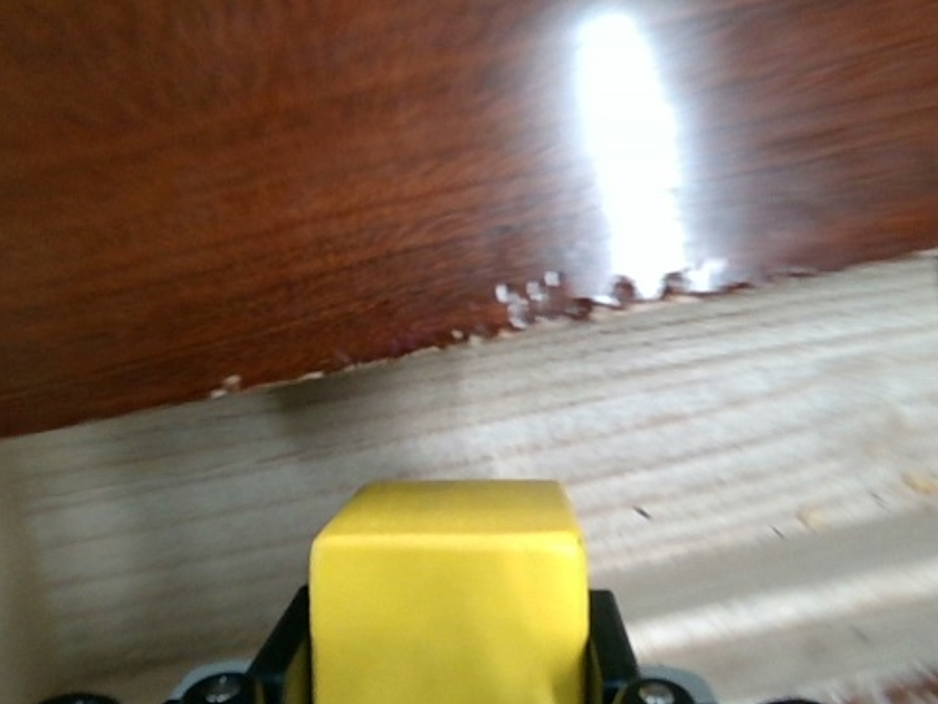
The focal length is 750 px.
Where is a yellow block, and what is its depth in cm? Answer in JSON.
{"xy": [448, 585], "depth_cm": 13.1}
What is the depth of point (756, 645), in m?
0.195
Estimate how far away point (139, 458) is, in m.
0.221
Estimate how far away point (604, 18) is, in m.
0.141
